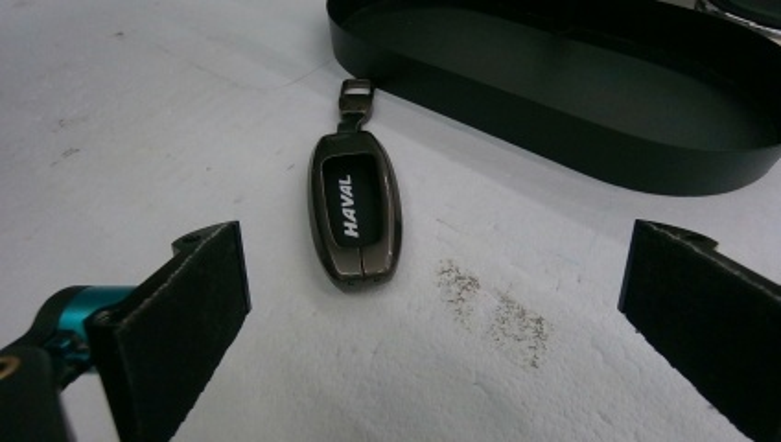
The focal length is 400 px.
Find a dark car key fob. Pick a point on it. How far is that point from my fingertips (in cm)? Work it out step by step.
Where the fingertips would meet: pixel (421, 243), depth ≈ 11.2 cm
Dark car key fob: pixel (354, 190), depth ≈ 18.3 cm
Ahead = object depth − fingertip depth = 18.3 − 11.2 = 7.1 cm
Right of the fingertips ≈ -2.5 cm
Down from the fingertips ≈ -2.0 cm
Total distance = √(ahead² + right² + down²) = √(7.1² + (-2.5)² + (-2.0)²) = 7.8 cm
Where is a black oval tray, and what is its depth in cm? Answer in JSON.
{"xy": [627, 87], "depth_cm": 25.5}
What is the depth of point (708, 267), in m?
0.07
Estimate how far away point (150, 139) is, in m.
0.23
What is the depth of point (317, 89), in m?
0.26
